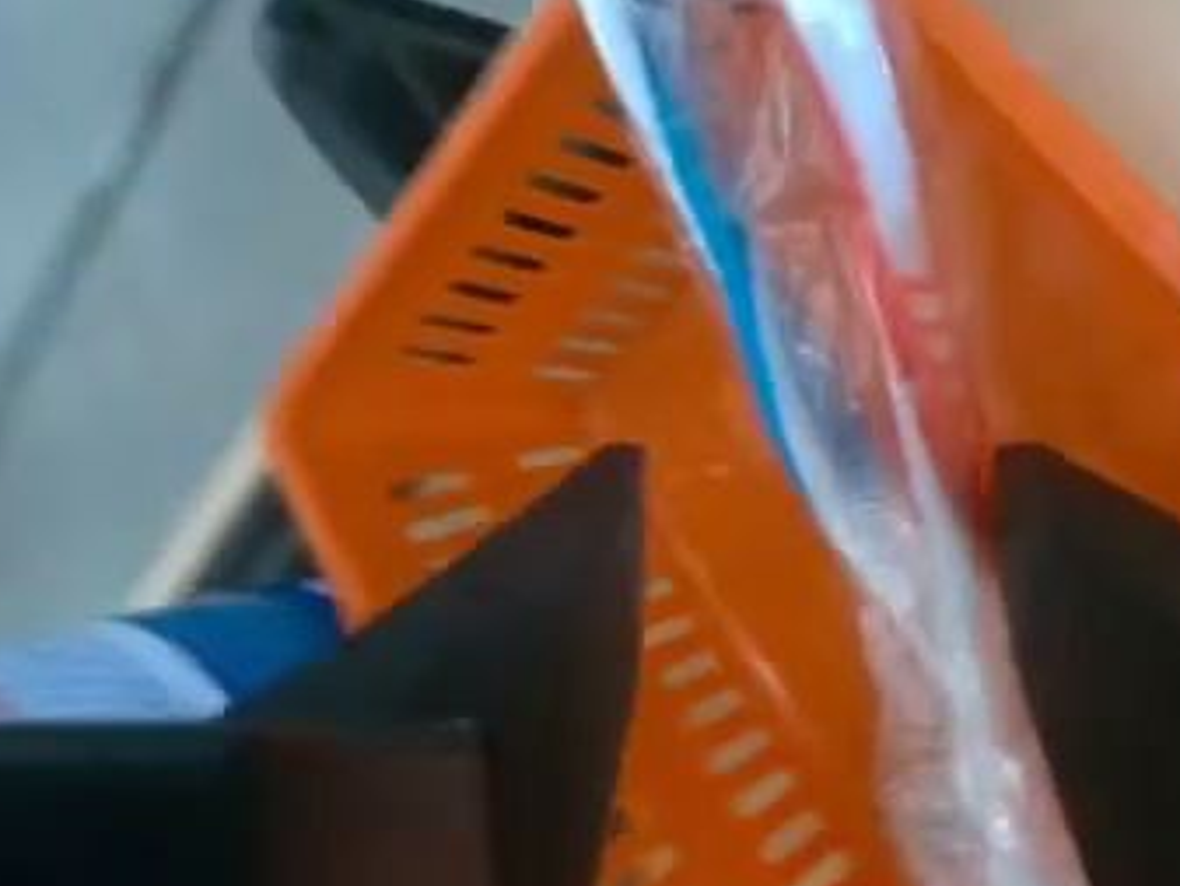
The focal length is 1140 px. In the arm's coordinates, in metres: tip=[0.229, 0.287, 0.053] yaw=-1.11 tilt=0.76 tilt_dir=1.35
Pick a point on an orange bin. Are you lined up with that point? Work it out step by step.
Orange bin: pixel (625, 355)
Where the gripper would land, going straight down: (866, 489)
Gap right in the picture ≈ -0.063 m
Gap up in the picture ≈ 0.017 m
Picture right, in the arm's axes = (cos(yaw), sin(yaw)) = (cos(-1.11), sin(-1.11)) = (0.445, -0.896)
Picture up, in the arm's axes = (-sin(yaw), cos(yaw)) = (0.896, 0.445)
Move = gap right · picture right + gap up · picture up = -0.063 · (0.445, -0.896) + 0.017 · (0.896, 0.445) = (-0.013, 0.064) m
New position = tip + move = (0.229, 0.287) + (-0.013, 0.064) = (0.216, 0.351) m
Distance to move = √((-0.013)² + 0.064²) = 0.065 m
Lined up (within 0.02 m)? 0.065 ≥ 0.02, so no
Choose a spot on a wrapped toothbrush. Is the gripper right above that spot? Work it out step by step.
Wrapped toothbrush: pixel (765, 110)
Where the gripper would land, going straight down: (866, 489)
Gap right in the picture ≈ -0.003 m
Gap up in the picture ≈ 0.036 m
Picture right, in the arm's axes = (cos(yaw), sin(yaw)) = (cos(-1.11), sin(-1.11)) = (0.445, -0.896)
Picture up, in the arm's axes = (-sin(yaw), cos(yaw)) = (0.896, 0.445)
Move = gap right · picture right + gap up · picture up = -0.003 · (0.445, -0.896) + 0.036 · (0.896, 0.445) = (0.031, 0.019) m
New position = tip + move = (0.229, 0.287) + (0.031, 0.019) = (0.260, 0.306) m
Distance to move = √(0.031² + 0.019²) = 0.036 m
Lined up (within 0.02 m)? 0.036 ≥ 0.02, so no
